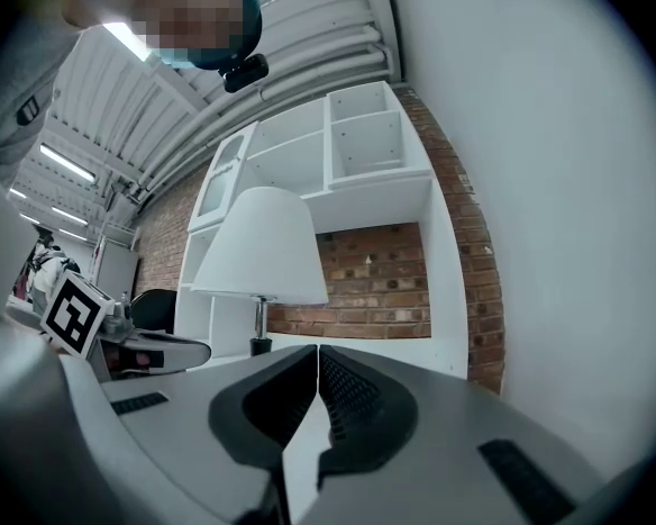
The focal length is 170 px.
Is the distance from the camera to the lamp at pixel <258, 255> smaller than the distance from the camera to pixel <251, 133>? Return a boolean.
Answer: true
In terms of distance to the camera, which is greater: pixel <192, 297> or pixel <291, 216>?
Answer: pixel <192, 297>
pixel <275, 314> vs pixel <264, 193>, which is further away
Answer: pixel <275, 314>
Looking at this photo, would you say pixel <239, 116> is nearer to the camera than pixel <302, 307>? Return a boolean.
Answer: false
